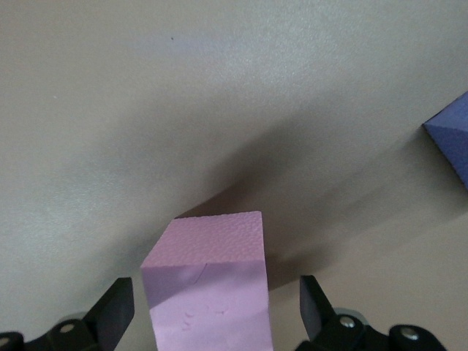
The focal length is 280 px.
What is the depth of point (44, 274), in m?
0.203
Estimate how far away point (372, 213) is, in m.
0.178
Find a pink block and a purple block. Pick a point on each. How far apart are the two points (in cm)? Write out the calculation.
Pink block: pixel (203, 272), depth ≈ 12.9 cm
Purple block: pixel (447, 127), depth ≈ 14.1 cm
Difference in the image plane ≈ 14.0 cm
Depth difference = 14.1 - 12.9 = 1.2 cm
Total distance = √(difference in the image plane² + depth difference²) = √(14.0² + 1.2²) = 14.1 cm
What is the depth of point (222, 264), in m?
0.128
